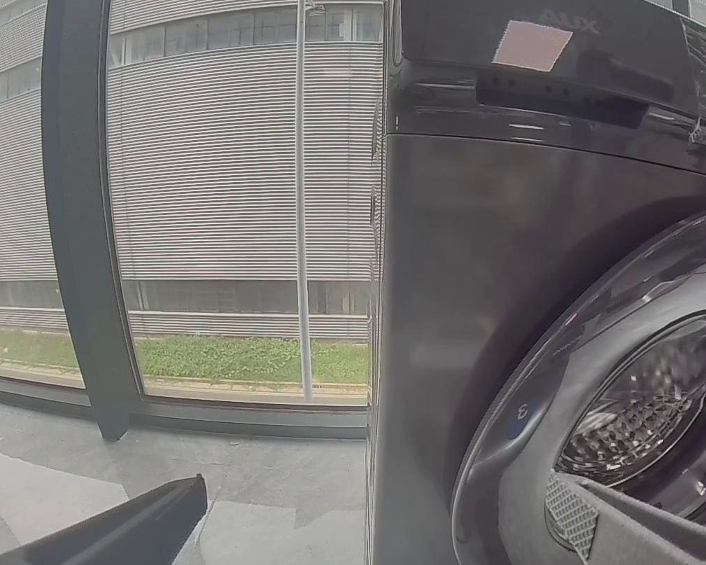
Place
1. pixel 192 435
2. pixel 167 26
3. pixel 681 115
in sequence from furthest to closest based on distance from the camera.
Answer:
pixel 192 435 → pixel 167 26 → pixel 681 115

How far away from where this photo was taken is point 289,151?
2.728 feet

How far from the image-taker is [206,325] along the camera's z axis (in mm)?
961

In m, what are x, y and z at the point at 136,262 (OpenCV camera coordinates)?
(-0.592, -0.059, 0.915)

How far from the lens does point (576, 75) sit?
17.7cm

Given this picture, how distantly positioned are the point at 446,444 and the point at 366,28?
2.838ft

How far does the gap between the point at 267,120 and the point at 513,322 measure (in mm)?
776

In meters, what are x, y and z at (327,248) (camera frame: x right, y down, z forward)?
(-0.062, -0.083, 0.893)

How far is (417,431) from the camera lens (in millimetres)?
258

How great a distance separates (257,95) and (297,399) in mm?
815

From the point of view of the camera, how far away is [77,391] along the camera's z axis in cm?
104.4

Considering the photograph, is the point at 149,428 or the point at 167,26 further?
the point at 149,428

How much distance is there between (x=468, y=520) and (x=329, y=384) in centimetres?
77.7

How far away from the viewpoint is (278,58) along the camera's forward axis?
2.532ft

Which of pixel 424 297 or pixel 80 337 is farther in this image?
pixel 80 337

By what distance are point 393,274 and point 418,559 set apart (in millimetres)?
294

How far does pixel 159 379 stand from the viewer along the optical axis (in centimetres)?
101.6

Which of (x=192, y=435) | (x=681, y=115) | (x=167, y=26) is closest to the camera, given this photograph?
(x=681, y=115)

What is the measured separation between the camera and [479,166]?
0.203 metres

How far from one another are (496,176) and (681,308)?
0.169 metres

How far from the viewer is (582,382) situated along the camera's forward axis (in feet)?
0.705

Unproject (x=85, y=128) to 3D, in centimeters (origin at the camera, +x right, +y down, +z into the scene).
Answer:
(-66.7, -38.8, 75.2)

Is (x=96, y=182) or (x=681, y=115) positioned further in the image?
(x=96, y=182)
